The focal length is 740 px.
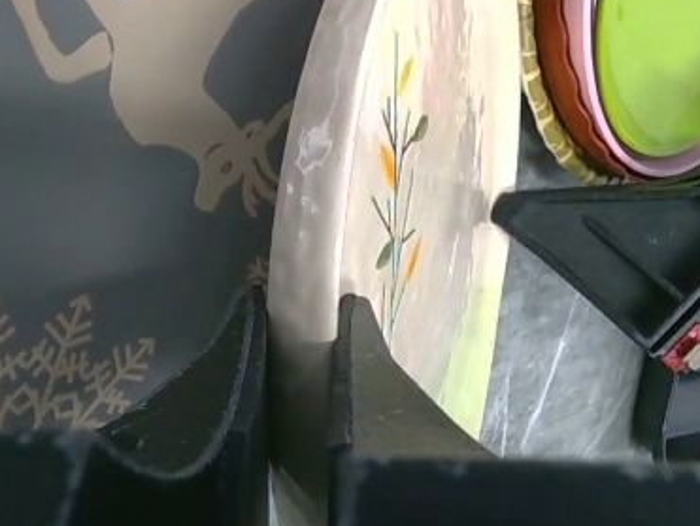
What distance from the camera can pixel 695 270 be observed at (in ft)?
0.897

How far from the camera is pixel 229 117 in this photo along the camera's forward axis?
0.201 meters

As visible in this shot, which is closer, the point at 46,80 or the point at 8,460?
the point at 8,460

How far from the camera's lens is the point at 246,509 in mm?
90

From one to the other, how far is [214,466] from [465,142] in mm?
182

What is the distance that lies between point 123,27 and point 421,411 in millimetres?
128

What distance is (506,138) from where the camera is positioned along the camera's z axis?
261mm

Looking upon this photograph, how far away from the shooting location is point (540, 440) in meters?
0.387

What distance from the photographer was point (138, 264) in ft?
0.622

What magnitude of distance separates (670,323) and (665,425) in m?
0.187

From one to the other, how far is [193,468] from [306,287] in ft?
0.190

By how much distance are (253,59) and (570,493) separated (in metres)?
0.184

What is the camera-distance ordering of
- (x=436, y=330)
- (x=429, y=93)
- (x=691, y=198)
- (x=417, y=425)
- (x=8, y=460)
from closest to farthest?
(x=8, y=460) → (x=417, y=425) → (x=429, y=93) → (x=436, y=330) → (x=691, y=198)

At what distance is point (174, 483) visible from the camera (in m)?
0.055

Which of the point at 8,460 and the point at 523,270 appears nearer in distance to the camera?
the point at 8,460

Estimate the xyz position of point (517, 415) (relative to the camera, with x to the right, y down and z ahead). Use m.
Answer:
(0.083, 0.075, 0.368)

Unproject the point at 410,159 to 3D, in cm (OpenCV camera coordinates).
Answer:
(1.7, -3.0, 20.9)

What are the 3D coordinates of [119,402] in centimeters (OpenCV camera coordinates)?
(-5.9, 3.6, 19.2)

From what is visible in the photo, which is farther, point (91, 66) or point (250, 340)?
point (91, 66)

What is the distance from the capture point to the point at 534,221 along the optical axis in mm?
282

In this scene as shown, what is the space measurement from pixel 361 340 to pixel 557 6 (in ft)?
0.644

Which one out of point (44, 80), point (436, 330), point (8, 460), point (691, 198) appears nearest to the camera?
point (8, 460)

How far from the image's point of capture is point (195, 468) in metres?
0.062
